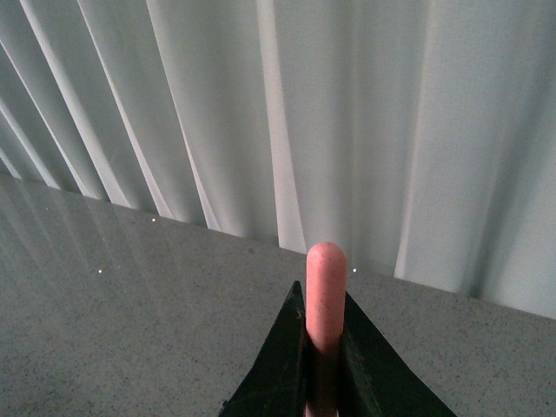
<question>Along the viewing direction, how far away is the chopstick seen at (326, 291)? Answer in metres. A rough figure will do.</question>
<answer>0.08 meters</answer>
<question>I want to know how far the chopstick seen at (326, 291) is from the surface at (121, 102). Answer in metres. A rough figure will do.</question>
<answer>0.59 meters</answer>
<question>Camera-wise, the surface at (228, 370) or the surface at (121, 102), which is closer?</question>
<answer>the surface at (228, 370)</answer>
